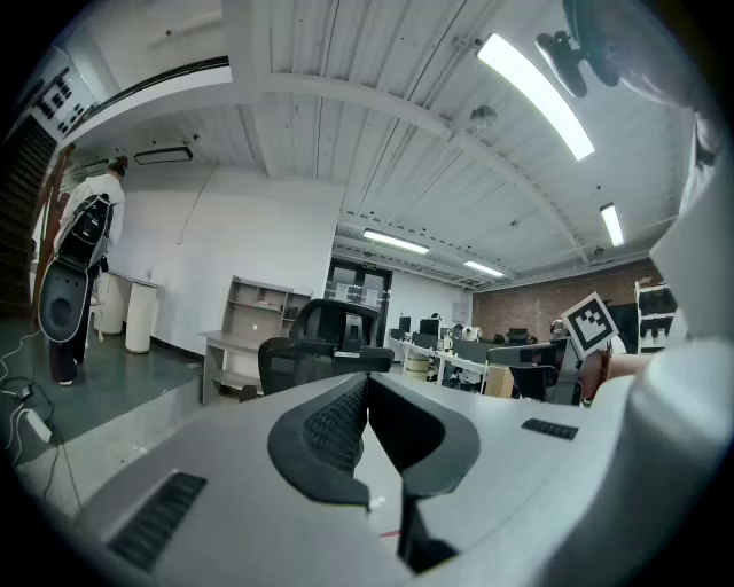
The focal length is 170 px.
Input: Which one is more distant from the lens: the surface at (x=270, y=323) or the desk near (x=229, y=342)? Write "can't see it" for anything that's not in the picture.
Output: The surface at (x=270, y=323)
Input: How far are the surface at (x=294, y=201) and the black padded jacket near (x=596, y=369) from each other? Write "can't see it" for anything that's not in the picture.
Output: can't see it
